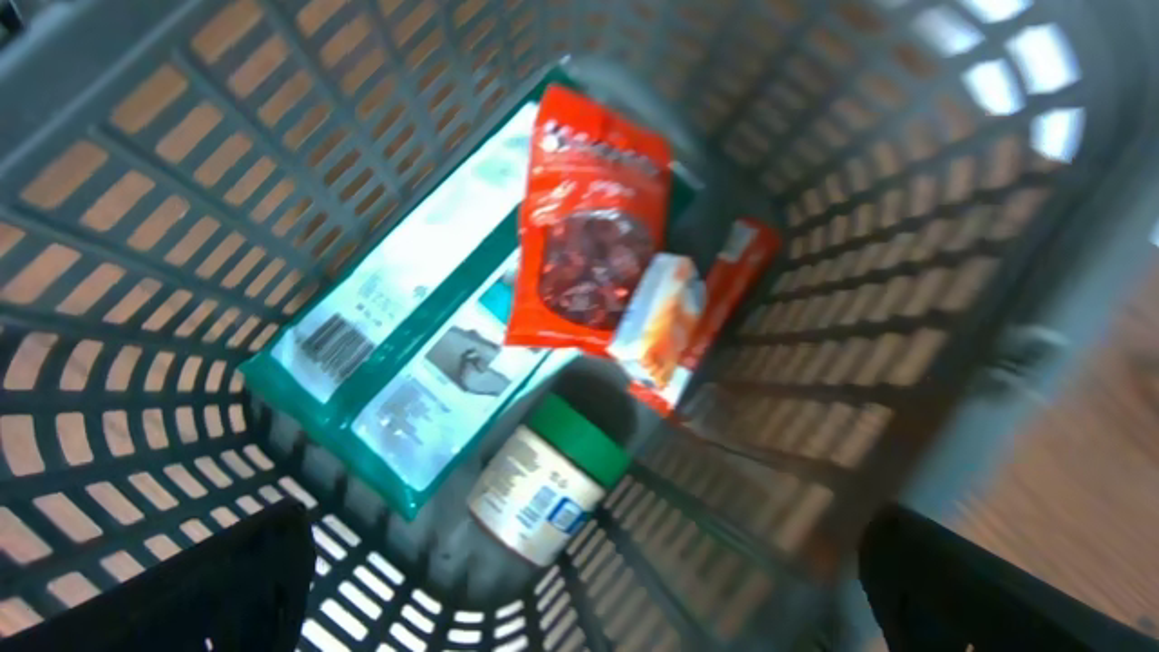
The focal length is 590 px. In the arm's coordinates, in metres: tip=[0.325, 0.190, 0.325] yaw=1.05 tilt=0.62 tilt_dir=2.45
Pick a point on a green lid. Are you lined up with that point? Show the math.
Green lid: pixel (580, 441)
Spot straight below the gripper: (531, 450)
Error right in the picture ≈ 0.028 m
Error up in the picture ≈ 0.006 m
Picture right, in the arm's axes = (cos(yaw), sin(yaw)) = (cos(1.05), sin(1.05)) = (0.498, 0.867)
Picture up, in the arm's axes = (-sin(yaw), cos(yaw)) = (-0.867, 0.498)
Move = error right * picture right + error up * picture up = 0.028 * (0.498, 0.867) + 0.006 * (-0.867, 0.498) = (0.009, 0.027) m
New position = tip + move = (0.325, 0.190) + (0.009, 0.027) = (0.334, 0.217) m
Length of the move = sqrt(0.009^2 + 0.027^2) = 0.028 m
Lined up (within 0.02 m)? 0.028 >= 0.02, so no
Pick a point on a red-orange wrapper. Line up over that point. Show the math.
Red-orange wrapper: pixel (741, 263)
Spot straight below the gripper: (531, 450)
Error right in the picture ≈ 0.148 m
Error up in the picture ≈ 0.128 m
Picture right, in the arm's axes = (cos(yaw), sin(yaw)) = (cos(1.05), sin(1.05)) = (0.498, 0.867)
Picture up, in the arm's axes = (-sin(yaw), cos(yaw)) = (-0.867, 0.498)
Move = error right * picture right + error up * picture up = 0.148 * (0.498, 0.867) + 0.128 * (-0.867, 0.498) = (-0.037, 0.192) m
New position = tip + move = (0.325, 0.190) + (-0.037, 0.192) = (0.288, 0.382) m
Length of the move = sqrt((-0.037)^2 + 0.192^2) = 0.196 m
Lined up already (within 0.02 m)? 0.196 >= 0.02, so no
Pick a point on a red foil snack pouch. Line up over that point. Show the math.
Red foil snack pouch: pixel (584, 238)
Spot straight below the gripper: (531, 450)
Error right in the picture ≈ 0.030 m
Error up in the picture ≈ 0.130 m
Picture right, in the arm's axes = (cos(yaw), sin(yaw)) = (cos(1.05), sin(1.05)) = (0.498, 0.867)
Picture up, in the arm's axes = (-sin(yaw), cos(yaw)) = (-0.867, 0.498)
Move = error right * picture right + error up * picture up = 0.030 * (0.498, 0.867) + 0.130 * (-0.867, 0.498) = (-0.098, 0.091) m
New position = tip + move = (0.325, 0.190) + (-0.098, 0.091) = (0.227, 0.281) m
Length of the move = sqrt((-0.098)^2 + 0.091^2) = 0.134 m
Lined up already (within 0.02 m)? 0.134 >= 0.02, so no
